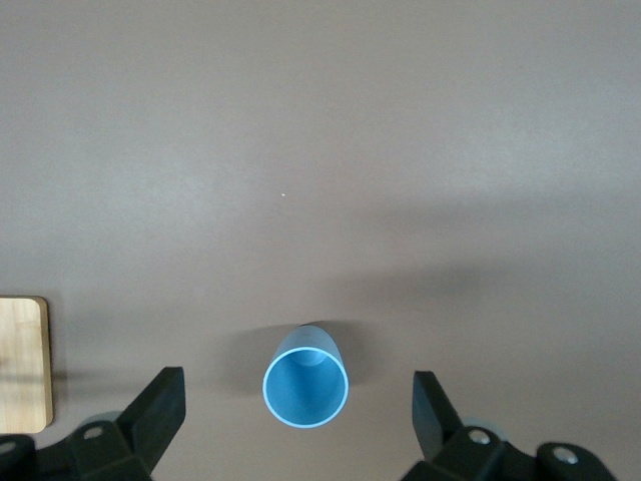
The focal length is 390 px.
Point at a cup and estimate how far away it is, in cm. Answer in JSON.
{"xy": [305, 385], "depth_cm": 43.1}
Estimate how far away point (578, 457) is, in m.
0.096
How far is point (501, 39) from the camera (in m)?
0.431
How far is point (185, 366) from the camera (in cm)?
45.8
